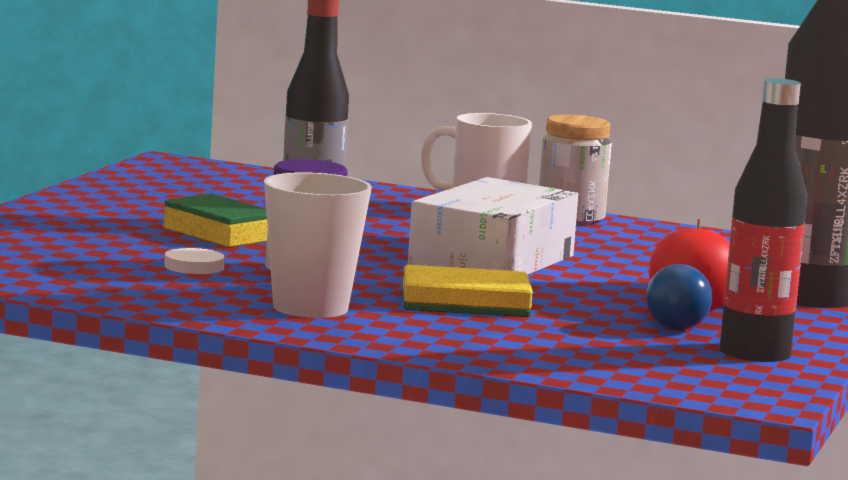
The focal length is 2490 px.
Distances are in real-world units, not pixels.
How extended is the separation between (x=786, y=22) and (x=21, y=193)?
6.936ft

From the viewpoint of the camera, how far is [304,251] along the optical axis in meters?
2.093

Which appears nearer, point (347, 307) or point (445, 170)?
point (347, 307)

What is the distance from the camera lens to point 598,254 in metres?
2.419

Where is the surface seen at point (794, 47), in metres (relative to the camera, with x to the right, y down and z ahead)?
(0.333, -0.173, 2.243)

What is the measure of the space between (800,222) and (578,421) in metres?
0.268

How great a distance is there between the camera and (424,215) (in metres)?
2.296

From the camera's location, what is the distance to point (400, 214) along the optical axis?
253.6 centimetres

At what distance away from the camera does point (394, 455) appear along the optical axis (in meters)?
2.961

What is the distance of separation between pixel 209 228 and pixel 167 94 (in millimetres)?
3279

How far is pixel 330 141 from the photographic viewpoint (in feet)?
7.812

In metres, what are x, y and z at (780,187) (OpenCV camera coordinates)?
(0.292, -0.043, 2.041)

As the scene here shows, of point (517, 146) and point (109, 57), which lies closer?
point (517, 146)

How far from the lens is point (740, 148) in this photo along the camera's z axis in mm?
2751

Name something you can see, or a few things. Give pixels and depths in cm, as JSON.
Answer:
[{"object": "cap", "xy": [194, 261], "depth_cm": 223.3}]

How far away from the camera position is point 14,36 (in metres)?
5.380

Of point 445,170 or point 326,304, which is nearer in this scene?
point 326,304

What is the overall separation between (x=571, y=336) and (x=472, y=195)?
0.275 metres
